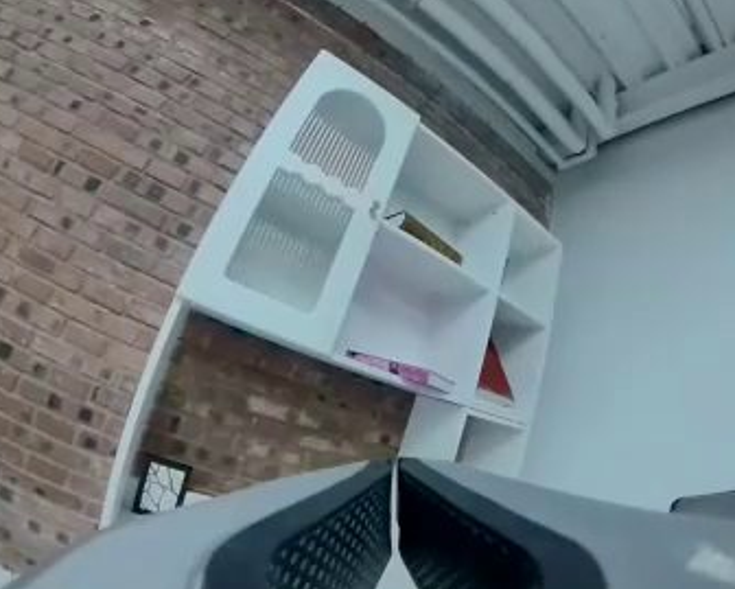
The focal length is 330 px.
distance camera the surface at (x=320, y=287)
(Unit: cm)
about 67.8 centimeters
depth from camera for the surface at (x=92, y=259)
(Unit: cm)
about 71.5 centimeters
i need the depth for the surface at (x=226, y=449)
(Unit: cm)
about 81.2 centimeters
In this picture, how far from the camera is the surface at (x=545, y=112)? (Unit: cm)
about 118.3 centimeters
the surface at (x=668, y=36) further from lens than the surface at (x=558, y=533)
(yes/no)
yes
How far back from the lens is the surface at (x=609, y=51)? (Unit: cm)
about 111.0 centimeters
